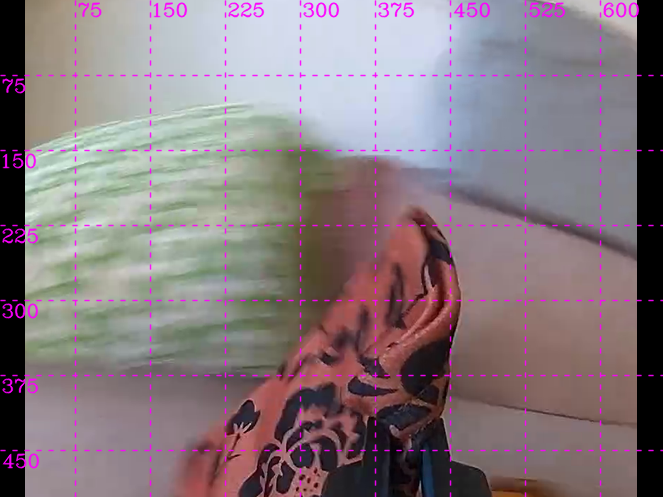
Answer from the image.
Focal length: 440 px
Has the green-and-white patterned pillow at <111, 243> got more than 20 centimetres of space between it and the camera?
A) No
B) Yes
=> B)
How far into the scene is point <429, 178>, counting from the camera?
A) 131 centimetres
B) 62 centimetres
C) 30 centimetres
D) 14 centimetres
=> B)
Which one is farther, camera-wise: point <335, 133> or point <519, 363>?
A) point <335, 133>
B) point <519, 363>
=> A)
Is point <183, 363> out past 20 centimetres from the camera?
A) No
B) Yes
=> B)
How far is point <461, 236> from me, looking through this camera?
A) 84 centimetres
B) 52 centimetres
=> B)
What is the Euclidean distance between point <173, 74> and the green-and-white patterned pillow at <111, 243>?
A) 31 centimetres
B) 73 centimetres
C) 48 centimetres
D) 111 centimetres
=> C)
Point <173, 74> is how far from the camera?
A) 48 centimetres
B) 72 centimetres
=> B)
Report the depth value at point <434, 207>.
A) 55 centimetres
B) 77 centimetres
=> A)
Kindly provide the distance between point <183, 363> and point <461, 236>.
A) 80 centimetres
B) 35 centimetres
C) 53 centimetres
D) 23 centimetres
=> B)
